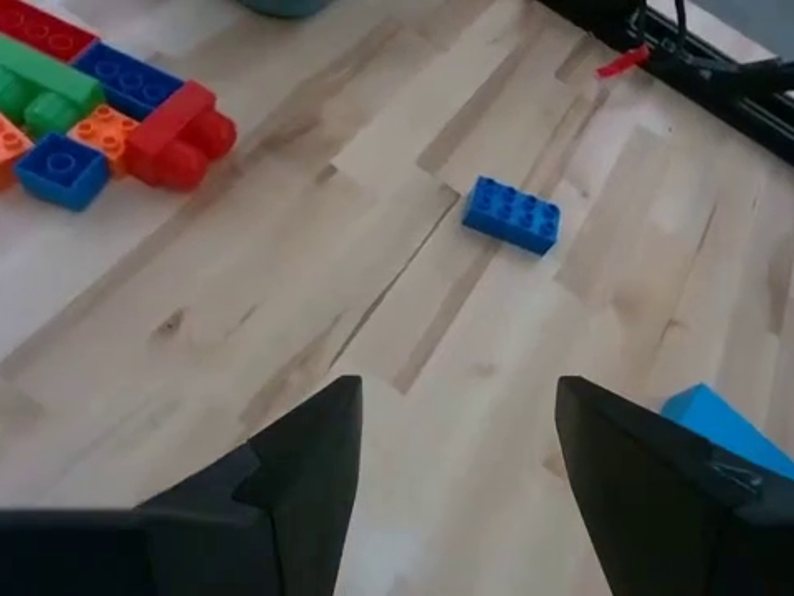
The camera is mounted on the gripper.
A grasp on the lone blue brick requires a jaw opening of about 36 millimetres.
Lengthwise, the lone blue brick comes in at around 67 millimetres.
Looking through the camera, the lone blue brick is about 366 millimetres away.
